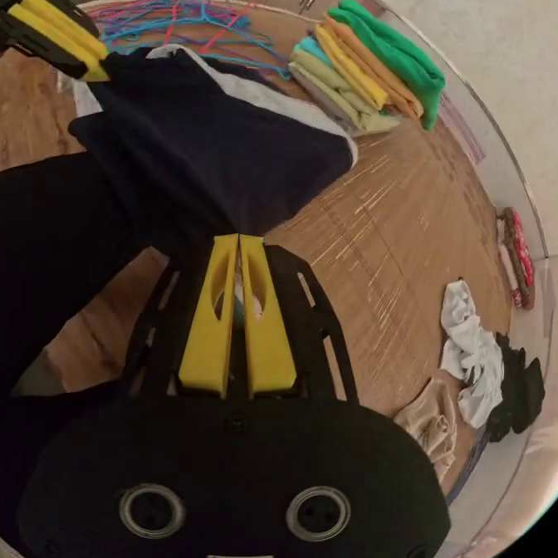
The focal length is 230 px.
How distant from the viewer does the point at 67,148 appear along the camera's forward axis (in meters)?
0.572

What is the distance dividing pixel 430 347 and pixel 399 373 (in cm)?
14.0

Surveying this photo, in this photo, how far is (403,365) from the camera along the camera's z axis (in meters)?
0.399

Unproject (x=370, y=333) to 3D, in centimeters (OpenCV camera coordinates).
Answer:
(14.6, 8.8, 35.8)

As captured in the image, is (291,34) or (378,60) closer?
(378,60)

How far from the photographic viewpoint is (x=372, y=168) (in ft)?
1.561

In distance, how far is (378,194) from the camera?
0.457m

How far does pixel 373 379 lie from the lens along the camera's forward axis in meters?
0.348

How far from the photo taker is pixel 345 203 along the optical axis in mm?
388

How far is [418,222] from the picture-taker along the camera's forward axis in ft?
1.760

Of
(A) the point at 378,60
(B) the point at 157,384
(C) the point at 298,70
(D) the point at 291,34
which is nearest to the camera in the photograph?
(B) the point at 157,384

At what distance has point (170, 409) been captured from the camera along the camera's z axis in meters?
0.048

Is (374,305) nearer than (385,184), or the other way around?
(374,305)

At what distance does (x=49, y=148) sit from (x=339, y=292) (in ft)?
3.743

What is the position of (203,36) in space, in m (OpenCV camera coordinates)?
(-0.149, -0.559, 0.327)

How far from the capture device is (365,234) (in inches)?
15.66

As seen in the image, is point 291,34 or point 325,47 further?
point 291,34

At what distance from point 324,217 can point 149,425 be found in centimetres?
34.8

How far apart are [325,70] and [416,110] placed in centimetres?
21.1

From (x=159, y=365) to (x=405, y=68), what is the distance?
505mm

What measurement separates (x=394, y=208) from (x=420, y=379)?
1.208 ft

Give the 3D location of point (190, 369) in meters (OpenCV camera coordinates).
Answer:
(-0.025, 0.027, 0.062)

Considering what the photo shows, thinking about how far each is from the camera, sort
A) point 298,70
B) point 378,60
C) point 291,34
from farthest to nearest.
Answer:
point 291,34, point 298,70, point 378,60
